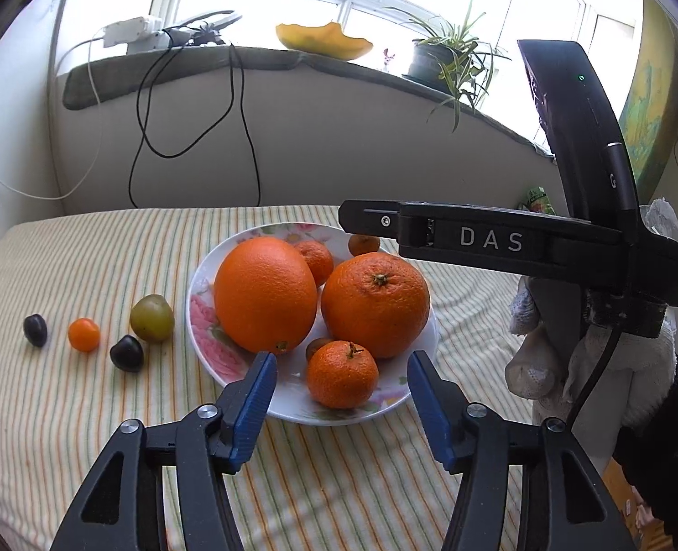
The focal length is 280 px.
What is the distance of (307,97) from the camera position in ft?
1.295

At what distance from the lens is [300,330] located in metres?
0.154

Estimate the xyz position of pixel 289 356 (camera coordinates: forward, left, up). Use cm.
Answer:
(17.7, 3.2, -5.3)

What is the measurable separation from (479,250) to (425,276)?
0.219 m

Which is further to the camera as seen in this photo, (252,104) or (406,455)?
(252,104)

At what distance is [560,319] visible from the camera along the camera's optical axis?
0.086 m

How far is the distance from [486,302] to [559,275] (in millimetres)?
241

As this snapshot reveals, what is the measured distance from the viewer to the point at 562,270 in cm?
6.4

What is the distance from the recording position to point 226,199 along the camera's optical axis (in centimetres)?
47.8

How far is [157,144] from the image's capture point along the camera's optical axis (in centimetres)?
35.2

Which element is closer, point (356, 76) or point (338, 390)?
point (338, 390)

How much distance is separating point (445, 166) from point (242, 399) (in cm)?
63.0

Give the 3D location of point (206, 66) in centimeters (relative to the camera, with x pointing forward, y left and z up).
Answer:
(30.0, 19.9, 31.6)

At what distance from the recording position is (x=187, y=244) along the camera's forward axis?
9.44 inches

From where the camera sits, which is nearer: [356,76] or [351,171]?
[356,76]

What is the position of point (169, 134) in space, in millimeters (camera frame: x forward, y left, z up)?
(350, 273, 229)

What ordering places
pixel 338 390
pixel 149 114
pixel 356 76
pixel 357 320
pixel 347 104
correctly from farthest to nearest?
pixel 347 104 → pixel 356 76 → pixel 149 114 → pixel 357 320 → pixel 338 390

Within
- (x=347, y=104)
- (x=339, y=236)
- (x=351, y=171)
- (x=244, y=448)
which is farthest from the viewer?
(x=351, y=171)

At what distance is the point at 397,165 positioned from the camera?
1.774 feet

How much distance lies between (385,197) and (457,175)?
196 millimetres

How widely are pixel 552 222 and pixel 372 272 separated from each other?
117 mm

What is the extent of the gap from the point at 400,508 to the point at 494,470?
0.113m

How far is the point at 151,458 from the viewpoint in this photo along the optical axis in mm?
56
